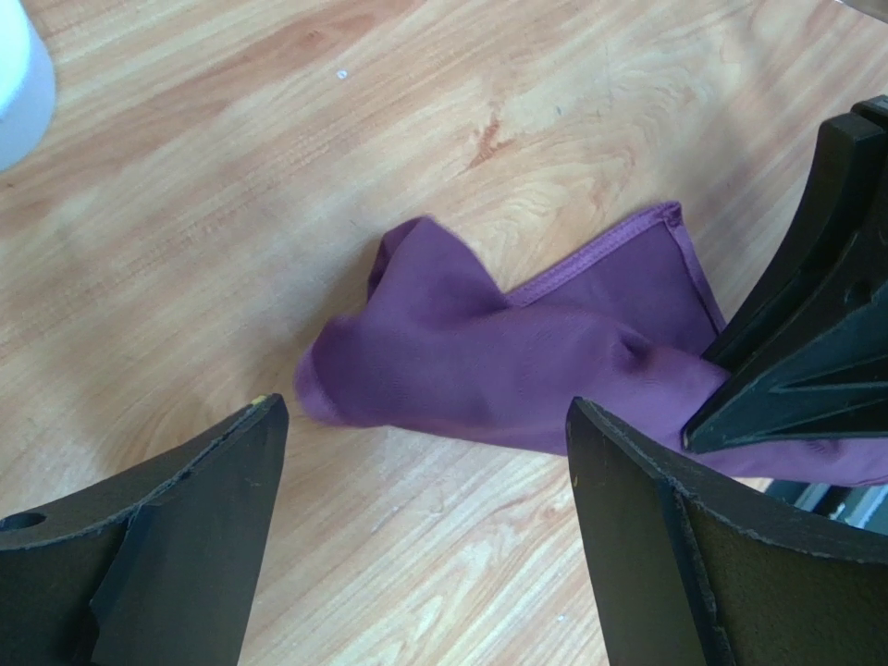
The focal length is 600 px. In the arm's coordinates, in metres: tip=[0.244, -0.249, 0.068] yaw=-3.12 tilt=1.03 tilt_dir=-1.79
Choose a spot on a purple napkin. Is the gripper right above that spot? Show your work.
Purple napkin: at (462, 362)
Where the gripper would land: (381, 413)
Gap right in the image ≈ 0.024 m
Gap up in the image ≈ 0.015 m
Image right, in the arm's axes = (cos(yaw), sin(yaw)) = (cos(-3.12), sin(-3.12)) = (-1.000, -0.022)
Image up, in the arm's axes = (-sin(yaw), cos(yaw)) = (0.022, -1.000)
Move = gap right * image right + gap up * image up = 0.024 * (-1.000, -0.022) + 0.015 * (0.022, -1.000) = (-0.024, -0.016) m
New position = tip + move = (0.244, -0.249) + (-0.024, -0.016) = (0.220, -0.265) m
Distance to move = sqrt((-0.024)^2 + (-0.016)^2) = 0.029 m
Lined up (within 0.02 m)? 0.029 >= 0.02, so no
